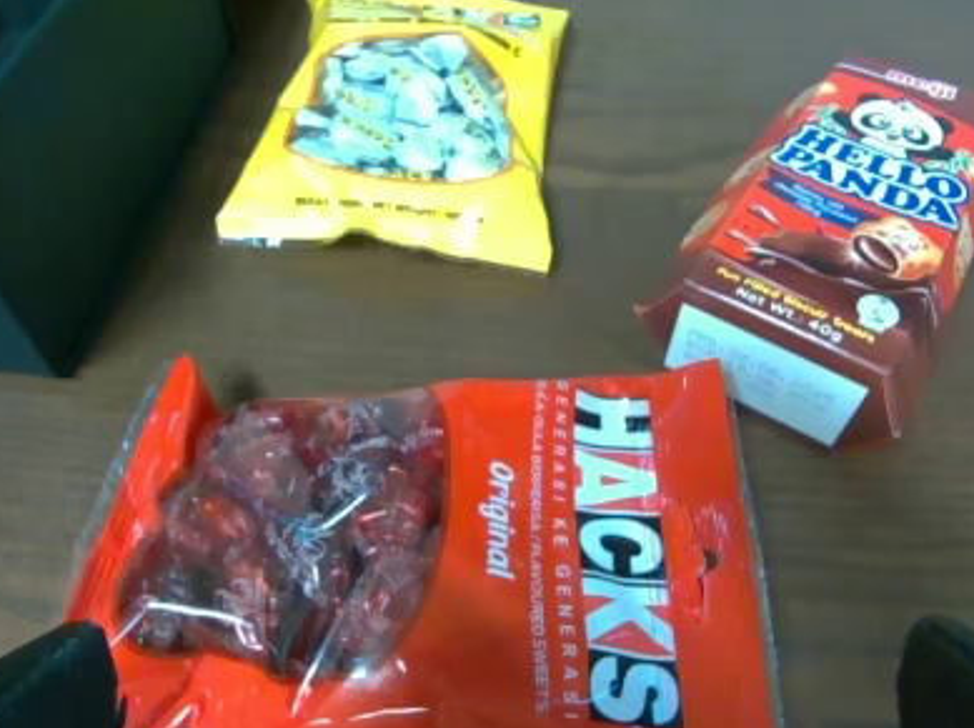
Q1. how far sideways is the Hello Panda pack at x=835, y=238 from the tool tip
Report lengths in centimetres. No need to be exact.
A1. 10 centimetres right

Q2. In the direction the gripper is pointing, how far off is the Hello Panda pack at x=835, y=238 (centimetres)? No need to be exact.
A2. Approximately 16 centimetres

